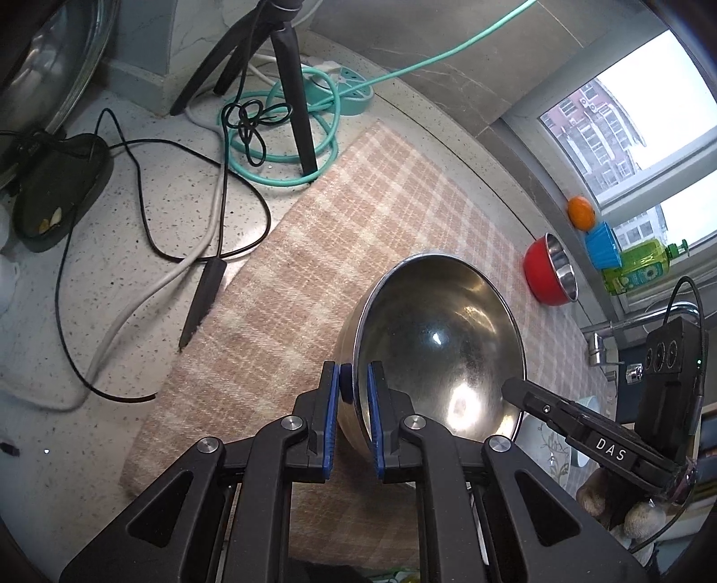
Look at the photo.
The surface at (544, 298) has a depth from the camera of 318 millimetres.
Measured in 3D, the distance from the surface at (446, 133) to the surface at (375, 315) is 388 millimetres.
Taking depth into account, the surface at (272, 389) and the surface at (434, 231) are 213 millimetres apart.
The depth of the surface at (446, 133) exceeds that of the surface at (434, 231) by 115 millimetres.
The estimated depth of the surface at (552, 342) from the camera is 332 millimetres.
